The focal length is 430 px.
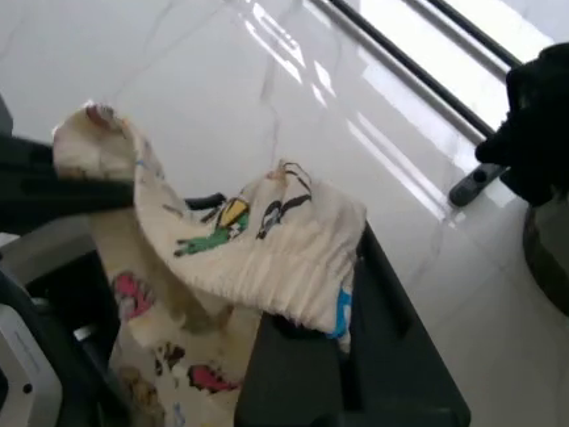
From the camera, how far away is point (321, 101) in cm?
87.8

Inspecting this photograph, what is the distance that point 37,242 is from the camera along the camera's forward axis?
1.893 feet

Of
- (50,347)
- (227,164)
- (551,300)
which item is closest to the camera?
(50,347)

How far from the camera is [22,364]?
337 millimetres

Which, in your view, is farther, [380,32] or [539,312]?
[380,32]

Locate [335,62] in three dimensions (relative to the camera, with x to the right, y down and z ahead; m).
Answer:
(0.109, -0.318, 0.897)

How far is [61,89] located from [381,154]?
72.5 cm

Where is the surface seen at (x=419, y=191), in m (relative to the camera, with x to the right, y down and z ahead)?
(0.259, -0.042, 0.806)

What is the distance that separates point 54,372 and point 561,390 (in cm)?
75.5

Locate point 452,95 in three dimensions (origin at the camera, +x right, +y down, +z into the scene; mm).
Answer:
(328, -229, 821)

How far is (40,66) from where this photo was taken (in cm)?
98.5

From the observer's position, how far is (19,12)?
103.0cm

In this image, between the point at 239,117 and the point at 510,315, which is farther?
the point at 239,117

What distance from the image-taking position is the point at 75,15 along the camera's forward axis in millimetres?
1009

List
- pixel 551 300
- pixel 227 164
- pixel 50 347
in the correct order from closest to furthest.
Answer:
pixel 50 347 < pixel 551 300 < pixel 227 164

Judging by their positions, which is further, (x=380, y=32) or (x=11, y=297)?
(x=380, y=32)

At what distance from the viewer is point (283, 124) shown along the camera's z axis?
2.877 feet

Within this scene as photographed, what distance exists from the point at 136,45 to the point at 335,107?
1.576 ft

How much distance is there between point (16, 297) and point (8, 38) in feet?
2.971

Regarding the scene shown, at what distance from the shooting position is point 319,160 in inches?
33.33

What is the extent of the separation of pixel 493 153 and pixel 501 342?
1.283ft

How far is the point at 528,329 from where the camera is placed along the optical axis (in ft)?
2.370

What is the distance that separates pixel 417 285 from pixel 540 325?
21.6cm
